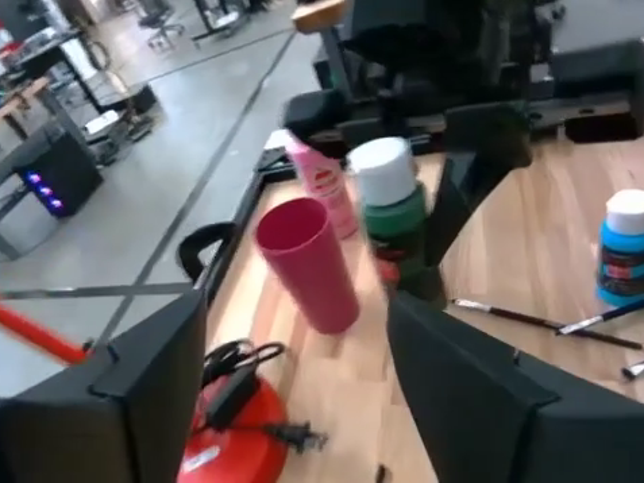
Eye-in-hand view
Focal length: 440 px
The white cap at [631, 205] lies to the gripper's right.
Moving straight along its axis, the tool tip reaches the level of the white cap at [631, 205] after 0.200 meters.
